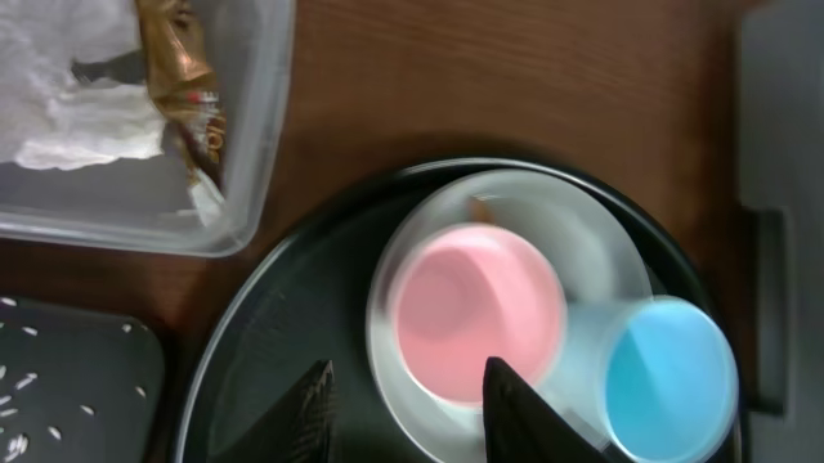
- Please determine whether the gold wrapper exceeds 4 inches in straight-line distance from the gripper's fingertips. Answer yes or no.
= Yes.
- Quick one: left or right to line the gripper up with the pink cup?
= right
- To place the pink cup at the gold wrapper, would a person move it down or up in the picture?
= up
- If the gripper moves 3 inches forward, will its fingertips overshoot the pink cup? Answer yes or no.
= No.
